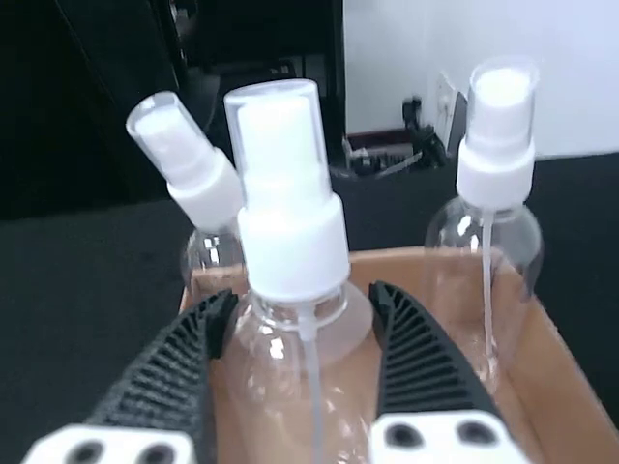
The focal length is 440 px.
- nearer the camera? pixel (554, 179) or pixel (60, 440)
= pixel (60, 440)
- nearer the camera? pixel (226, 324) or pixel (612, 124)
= pixel (226, 324)
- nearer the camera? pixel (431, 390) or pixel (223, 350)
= pixel (431, 390)
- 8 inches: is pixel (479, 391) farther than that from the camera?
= no
